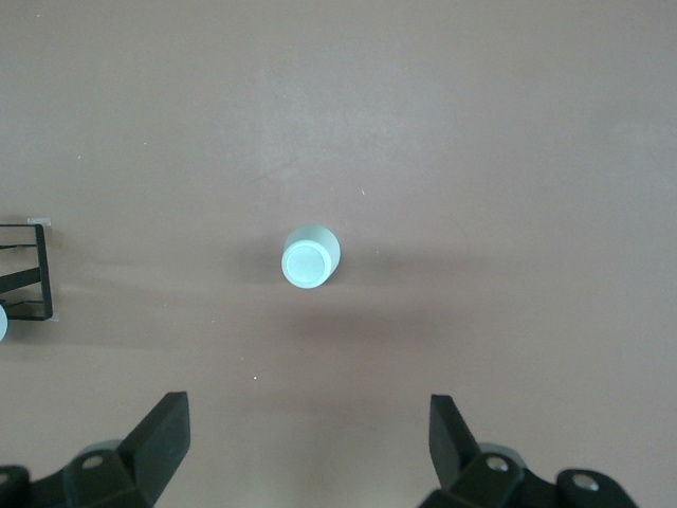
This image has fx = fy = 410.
what depth is the spot at pixel x=291, y=229 at
=> 0.539 metres
For this image, determine the depth of the spot at pixel x=384, y=22.
=> 0.492 metres
What's the distance from my viewpoint to the spot at pixel x=245, y=115?
=> 0.514 metres
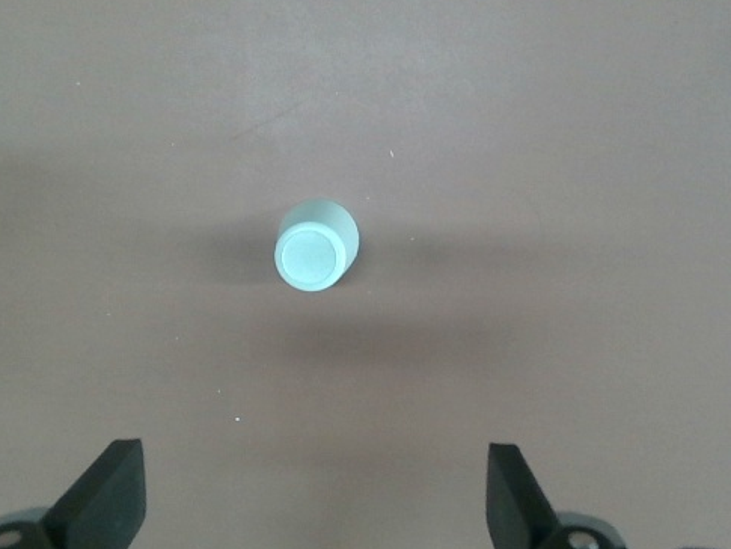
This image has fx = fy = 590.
what depth is the spot at pixel x=175, y=219 at
=> 0.536 metres
For this image, determine the depth of the spot at pixel x=330, y=501.
=> 0.601 metres
What's the distance from my viewpoint to the spot at pixel x=706, y=157?
=> 0.520 metres
